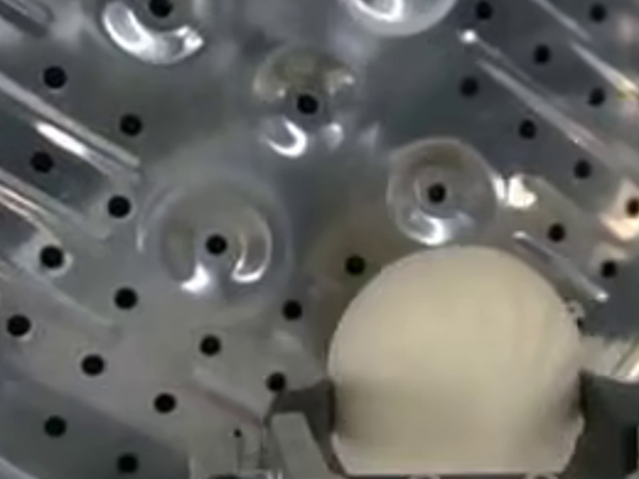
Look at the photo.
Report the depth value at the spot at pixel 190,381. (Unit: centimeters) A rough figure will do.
27

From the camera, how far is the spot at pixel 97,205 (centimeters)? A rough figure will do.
25

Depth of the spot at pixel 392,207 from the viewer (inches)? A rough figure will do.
10

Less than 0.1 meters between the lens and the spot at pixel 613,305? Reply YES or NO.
NO

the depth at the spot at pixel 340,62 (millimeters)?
251

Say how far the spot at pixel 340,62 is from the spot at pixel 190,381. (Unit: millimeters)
111

